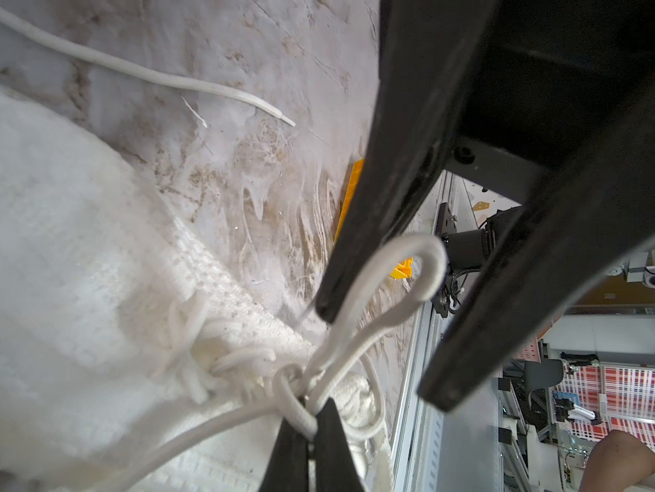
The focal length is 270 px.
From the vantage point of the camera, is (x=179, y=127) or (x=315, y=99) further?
(x=315, y=99)

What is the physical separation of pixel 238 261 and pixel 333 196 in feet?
0.39

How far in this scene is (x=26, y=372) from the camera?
2.59 inches

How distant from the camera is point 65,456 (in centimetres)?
6.8

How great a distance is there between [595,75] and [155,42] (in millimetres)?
179

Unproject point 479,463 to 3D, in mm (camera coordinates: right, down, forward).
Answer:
(276, 370, 505)

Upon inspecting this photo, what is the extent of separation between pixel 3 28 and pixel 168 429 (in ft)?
0.49

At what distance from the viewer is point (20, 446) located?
2.54 inches

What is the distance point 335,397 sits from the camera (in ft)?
0.37

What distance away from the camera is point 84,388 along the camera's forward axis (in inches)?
2.86

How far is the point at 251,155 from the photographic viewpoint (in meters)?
0.18

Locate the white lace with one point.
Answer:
[433,263]

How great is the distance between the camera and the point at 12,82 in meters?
0.10

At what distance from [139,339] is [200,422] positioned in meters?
0.03

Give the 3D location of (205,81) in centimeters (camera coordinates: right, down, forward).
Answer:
(-7.4, -9.1, 16.3)

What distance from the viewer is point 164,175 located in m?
0.14

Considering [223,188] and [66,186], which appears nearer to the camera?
[66,186]

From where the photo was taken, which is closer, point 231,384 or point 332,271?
point 332,271
